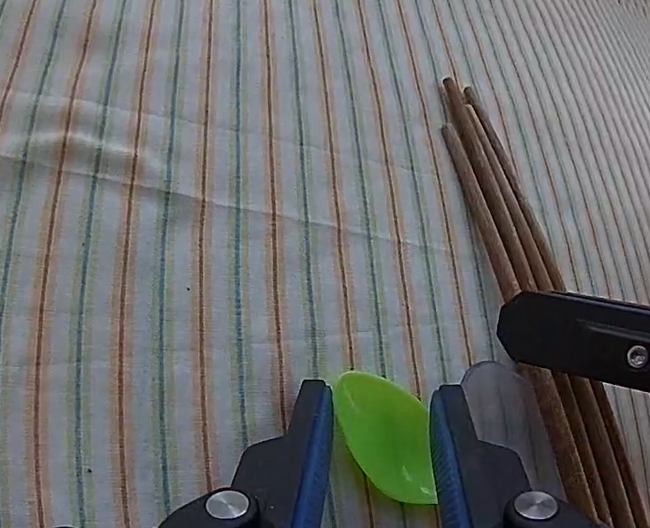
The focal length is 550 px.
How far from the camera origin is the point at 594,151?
0.22 m

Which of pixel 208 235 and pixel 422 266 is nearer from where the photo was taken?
pixel 208 235

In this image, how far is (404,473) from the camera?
12.5 cm

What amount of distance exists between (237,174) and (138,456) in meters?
0.07

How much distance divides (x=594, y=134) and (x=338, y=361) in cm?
17.2

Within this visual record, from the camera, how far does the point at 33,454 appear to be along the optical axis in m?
0.10

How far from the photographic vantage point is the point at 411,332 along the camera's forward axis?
14.6 centimetres

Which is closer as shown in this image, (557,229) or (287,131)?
(287,131)

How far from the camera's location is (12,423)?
3.83 inches

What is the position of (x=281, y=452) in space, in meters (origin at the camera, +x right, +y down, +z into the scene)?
(-0.008, 0.033, 0.095)

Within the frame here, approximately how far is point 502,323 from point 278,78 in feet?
0.31

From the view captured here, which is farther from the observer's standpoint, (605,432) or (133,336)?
(605,432)

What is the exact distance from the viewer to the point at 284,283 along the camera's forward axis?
136 mm

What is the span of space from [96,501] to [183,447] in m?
0.02

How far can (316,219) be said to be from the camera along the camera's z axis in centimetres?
14.6

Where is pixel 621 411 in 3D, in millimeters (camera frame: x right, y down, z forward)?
(102, 52, 168)

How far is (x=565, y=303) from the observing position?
126 millimetres
